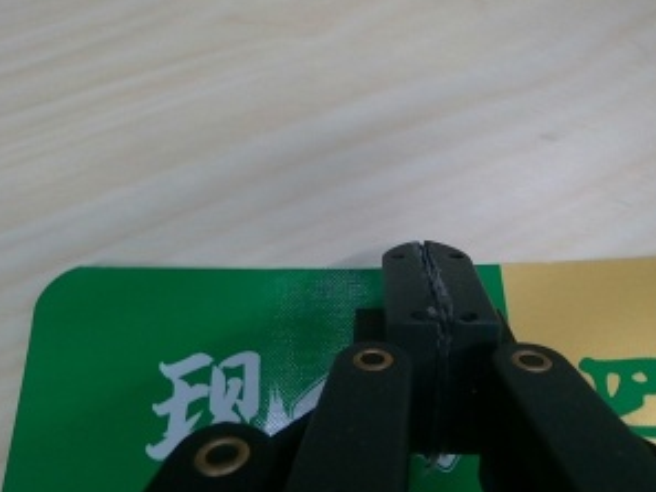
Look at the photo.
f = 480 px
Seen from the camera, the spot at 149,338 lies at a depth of 11 centimeters.
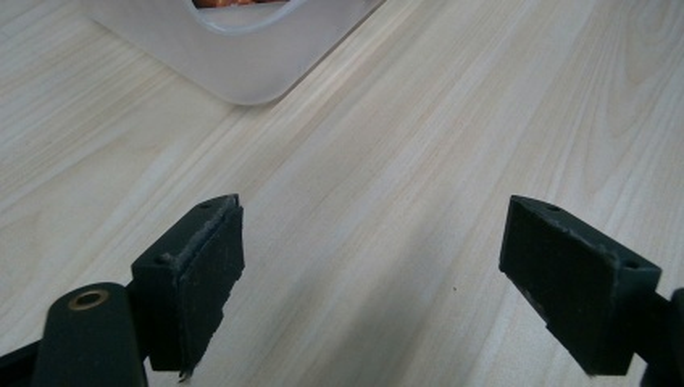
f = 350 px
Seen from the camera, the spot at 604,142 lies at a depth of 17 centimeters.
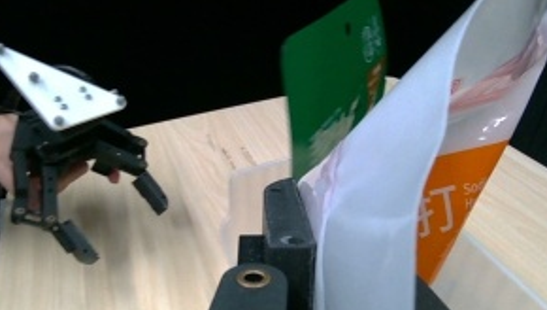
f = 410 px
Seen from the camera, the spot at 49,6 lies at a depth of 78 centimeters.
